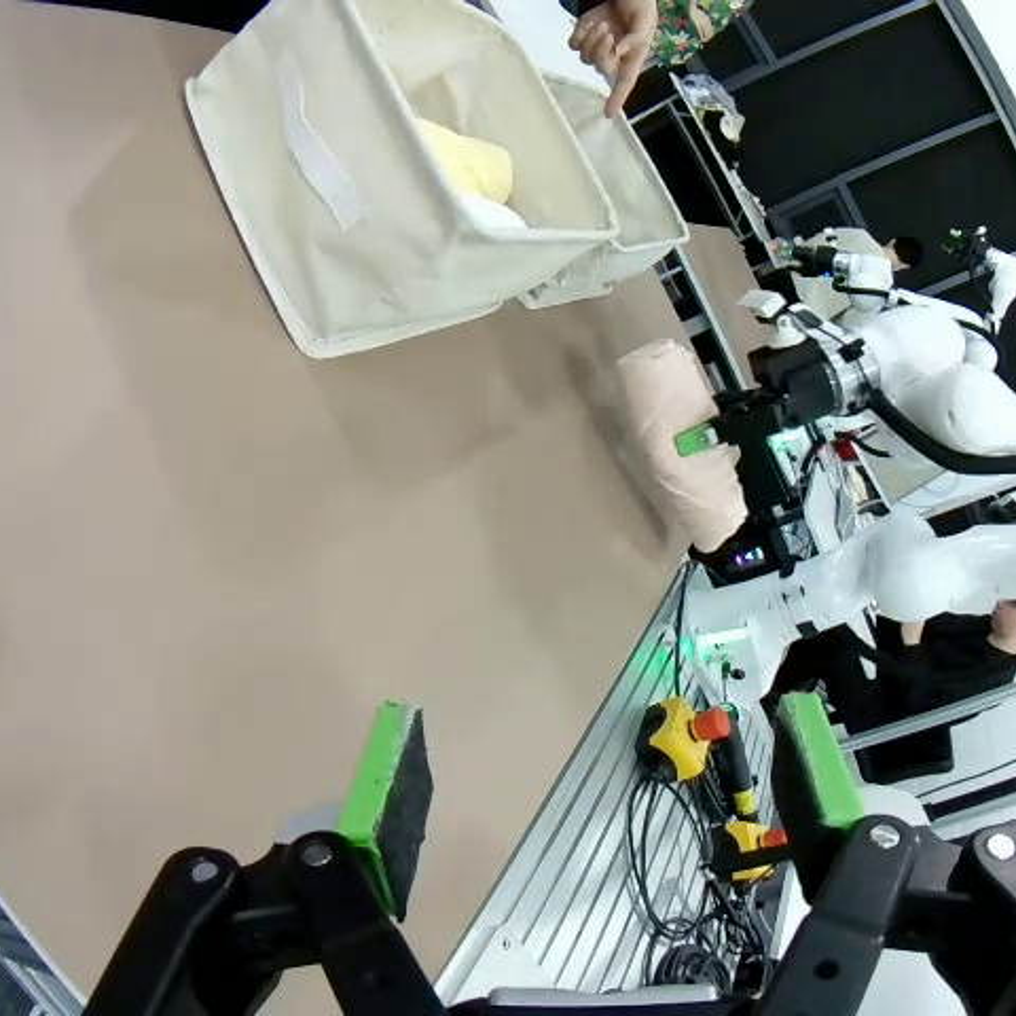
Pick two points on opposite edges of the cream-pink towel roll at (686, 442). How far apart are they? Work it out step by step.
Actual size ~ 21.1 cm
Edges: (645, 348), (727, 536)
Size in the image = sqrt((727 - 645)**2 + (536 - 348)**2) = 205 px
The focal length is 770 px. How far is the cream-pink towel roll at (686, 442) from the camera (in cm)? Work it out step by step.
Distance = focal length * actual size / size in the image = 770 * 21.1 / 205 = 79.3 cm
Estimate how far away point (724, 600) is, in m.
1.16
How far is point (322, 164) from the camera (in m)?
0.37
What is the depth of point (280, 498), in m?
0.37
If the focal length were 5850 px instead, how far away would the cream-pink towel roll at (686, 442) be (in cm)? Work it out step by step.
Distance = focal length * actual size / size in the image = 5850 * 21.1 / 205 = 602.1 cm
